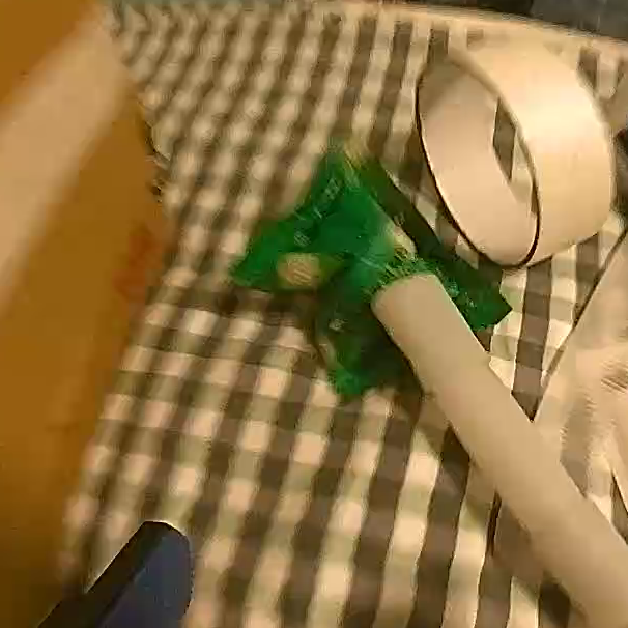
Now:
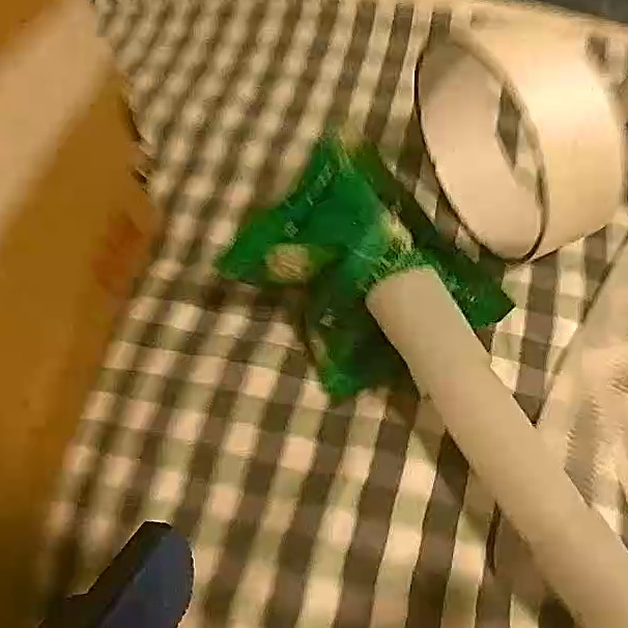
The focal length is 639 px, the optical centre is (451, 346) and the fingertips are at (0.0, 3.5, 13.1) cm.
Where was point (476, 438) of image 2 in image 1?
[477, 435]
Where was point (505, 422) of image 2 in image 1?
[505, 420]
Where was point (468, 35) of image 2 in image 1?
[465, 54]
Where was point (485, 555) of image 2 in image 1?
[486, 542]
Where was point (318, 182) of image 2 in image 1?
[325, 196]
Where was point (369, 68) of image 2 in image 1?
[370, 85]
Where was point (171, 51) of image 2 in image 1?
[179, 68]
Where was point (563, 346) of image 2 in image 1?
[557, 347]
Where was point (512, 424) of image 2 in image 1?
[511, 422]
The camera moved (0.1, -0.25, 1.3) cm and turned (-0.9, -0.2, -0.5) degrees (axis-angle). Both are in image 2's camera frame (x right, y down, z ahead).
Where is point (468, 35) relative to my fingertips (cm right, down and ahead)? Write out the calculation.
Match in image 1: (465, 54)
Lens distortion: too large to triangulate
Depth ≈ 16.8 cm
Right of the camera ≈ 0.5 cm
Down from the camera ≈ -8.9 cm
From the fingertips = (right, down, depth) - fingertips = (0.5, -8.9, 16.8) - (0.0, 3.5, 13.1) = (0.5, -12.4, 3.7) cm
Between the fingers? no
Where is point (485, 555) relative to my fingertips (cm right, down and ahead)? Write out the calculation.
Match in image 1: (486, 542)
Lens distortion: small
With the camera's turn undone = (486, 542) rotated by (0.9, 0.2, 0.5) degrees = (486, 531)
Disparity in y = 531 - 555 = -24 px
Pixels from centre = 531 - 346 = 185 px
Depth = (focal length × move down - pixels from centre × move ahead) / disparity = (639 × (-0.25) - 185 × 1.3) / (-24) = (-159.75 - 240.5) / (-24) = -400.25 / (-24) = 16.7 cm
Right of the camera ≈ 0.9 cm
Down from the camera ≈ 5.7 cm
From the fingertips = (right, down, depth) - fingertips = (0.9, 5.7, 16.7) - (0.0, 3.5, 13.1) = (0.9, 2.2, 3.6) cm
Between the fingers? no
